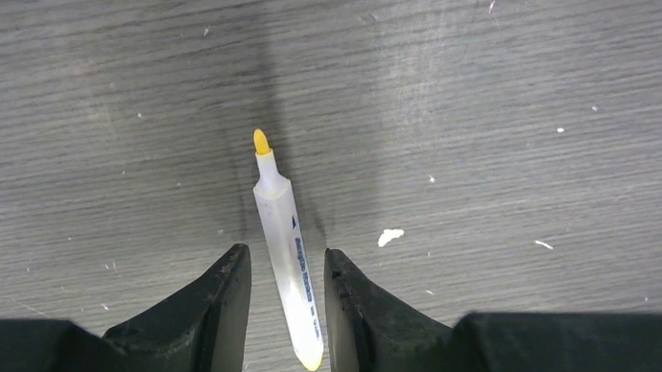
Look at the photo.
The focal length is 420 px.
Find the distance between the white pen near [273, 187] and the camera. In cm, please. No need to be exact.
About 13 cm.

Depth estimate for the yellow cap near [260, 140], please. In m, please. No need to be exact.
About 0.13 m.

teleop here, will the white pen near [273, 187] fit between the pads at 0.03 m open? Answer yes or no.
Yes.

